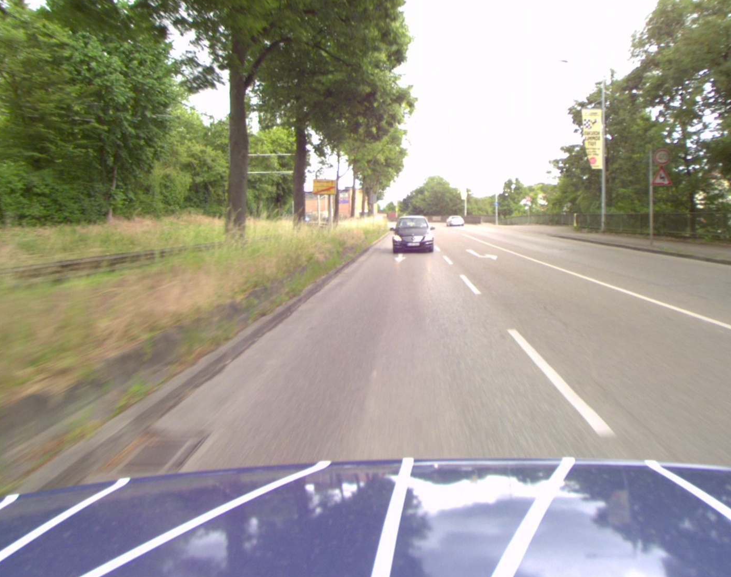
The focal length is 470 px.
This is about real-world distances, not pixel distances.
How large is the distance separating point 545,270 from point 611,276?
196cm

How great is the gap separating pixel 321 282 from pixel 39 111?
63.9 feet

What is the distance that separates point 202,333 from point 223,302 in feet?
4.40

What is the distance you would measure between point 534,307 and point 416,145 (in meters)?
28.5

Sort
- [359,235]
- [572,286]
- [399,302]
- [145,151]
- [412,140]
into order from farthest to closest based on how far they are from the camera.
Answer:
[412,140], [145,151], [359,235], [572,286], [399,302]

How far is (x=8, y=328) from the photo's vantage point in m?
4.27

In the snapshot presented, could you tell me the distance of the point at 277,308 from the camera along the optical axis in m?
8.07

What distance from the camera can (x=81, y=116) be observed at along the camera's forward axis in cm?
2343

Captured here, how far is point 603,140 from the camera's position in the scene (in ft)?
86.6

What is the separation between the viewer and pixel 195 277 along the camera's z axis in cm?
860

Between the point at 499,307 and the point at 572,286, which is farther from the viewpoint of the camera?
the point at 572,286

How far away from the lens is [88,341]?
4.76 m

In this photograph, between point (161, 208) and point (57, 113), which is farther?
point (161, 208)

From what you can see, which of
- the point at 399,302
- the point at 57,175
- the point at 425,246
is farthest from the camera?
the point at 57,175

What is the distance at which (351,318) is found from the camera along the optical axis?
814 centimetres

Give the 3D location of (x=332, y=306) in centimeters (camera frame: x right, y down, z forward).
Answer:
(-56, 31, 918)

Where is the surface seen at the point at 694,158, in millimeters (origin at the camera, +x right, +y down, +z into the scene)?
(13696, -5312, 17906)

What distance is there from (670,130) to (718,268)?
534 cm

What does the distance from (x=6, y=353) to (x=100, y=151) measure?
2762 centimetres

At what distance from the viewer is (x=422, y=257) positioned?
18.6m

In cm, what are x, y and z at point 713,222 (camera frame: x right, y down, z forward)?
(1363, -252, 1715)

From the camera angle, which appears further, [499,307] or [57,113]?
[57,113]

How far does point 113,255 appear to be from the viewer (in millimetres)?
23153
